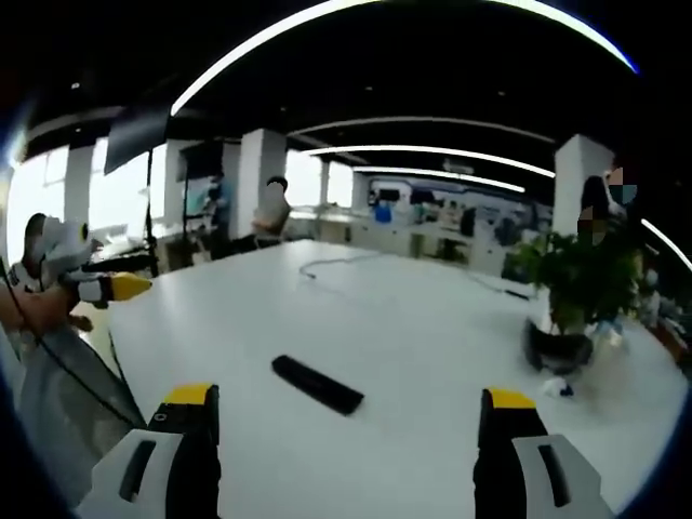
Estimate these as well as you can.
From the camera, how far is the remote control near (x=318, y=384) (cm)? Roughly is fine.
29

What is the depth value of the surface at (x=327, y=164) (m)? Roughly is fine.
5.41

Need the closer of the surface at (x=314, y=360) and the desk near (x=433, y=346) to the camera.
surface at (x=314, y=360)

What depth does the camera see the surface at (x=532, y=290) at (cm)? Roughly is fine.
76

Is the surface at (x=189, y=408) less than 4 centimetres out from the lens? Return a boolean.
false

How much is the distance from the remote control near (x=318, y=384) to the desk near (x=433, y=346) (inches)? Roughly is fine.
9

